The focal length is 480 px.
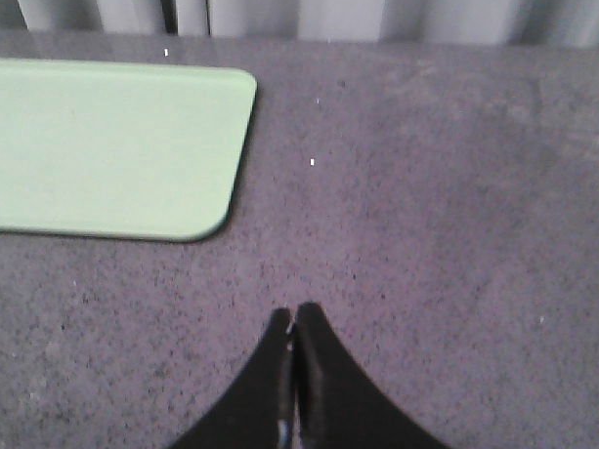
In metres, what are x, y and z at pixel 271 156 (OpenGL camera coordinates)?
(-0.028, 0.067, -0.472)

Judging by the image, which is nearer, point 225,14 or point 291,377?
point 291,377

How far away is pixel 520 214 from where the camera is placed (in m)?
0.426

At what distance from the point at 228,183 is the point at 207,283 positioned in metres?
0.109

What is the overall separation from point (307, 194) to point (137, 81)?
267 millimetres

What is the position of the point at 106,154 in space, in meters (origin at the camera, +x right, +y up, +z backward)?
(-0.187, 0.068, -0.466)

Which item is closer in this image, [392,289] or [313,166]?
[392,289]

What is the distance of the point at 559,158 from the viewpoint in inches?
18.73

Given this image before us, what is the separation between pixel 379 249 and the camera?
39.6 centimetres

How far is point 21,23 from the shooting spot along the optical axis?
2.181 ft

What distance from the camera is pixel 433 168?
1.523 feet

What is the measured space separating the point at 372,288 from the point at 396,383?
7.4cm

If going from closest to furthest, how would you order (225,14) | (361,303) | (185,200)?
(361,303) → (185,200) → (225,14)

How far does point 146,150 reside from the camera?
0.472 m

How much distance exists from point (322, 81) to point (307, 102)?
0.048 metres

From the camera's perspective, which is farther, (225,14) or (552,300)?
(225,14)

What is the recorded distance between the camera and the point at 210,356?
33.1cm

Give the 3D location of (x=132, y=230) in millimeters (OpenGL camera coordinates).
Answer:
(-137, -5, -395)

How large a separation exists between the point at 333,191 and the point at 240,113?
0.151 m

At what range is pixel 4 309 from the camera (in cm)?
35.2

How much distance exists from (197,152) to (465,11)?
0.389 meters

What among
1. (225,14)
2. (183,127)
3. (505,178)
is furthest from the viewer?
(225,14)

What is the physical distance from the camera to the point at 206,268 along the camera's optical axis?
1.247 ft
